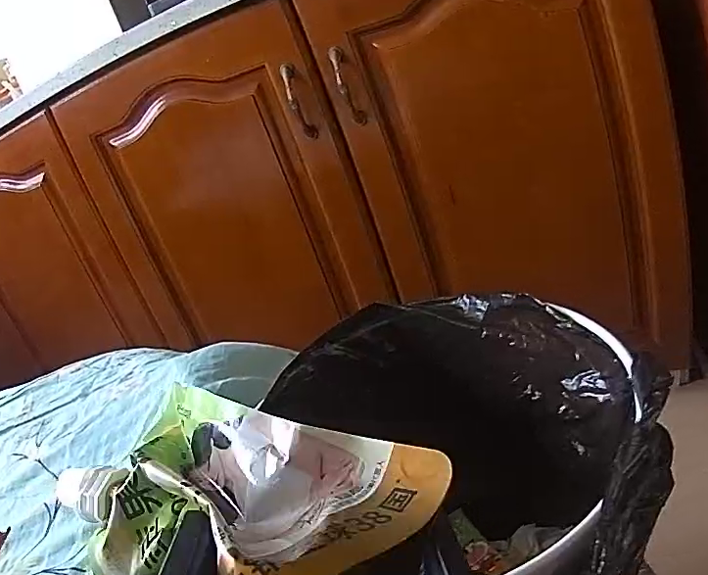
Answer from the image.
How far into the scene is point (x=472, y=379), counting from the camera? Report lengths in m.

It's roughly 0.335 m from the lens.

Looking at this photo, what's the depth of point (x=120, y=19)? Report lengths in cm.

Around 111.3 cm.

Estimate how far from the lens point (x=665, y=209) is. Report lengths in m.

Around 0.764 m.

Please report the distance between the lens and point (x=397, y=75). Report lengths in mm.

Approximately 773 mm.

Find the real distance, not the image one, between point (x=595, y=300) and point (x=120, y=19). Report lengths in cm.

About 105.4 cm.

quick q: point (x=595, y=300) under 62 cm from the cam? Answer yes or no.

no

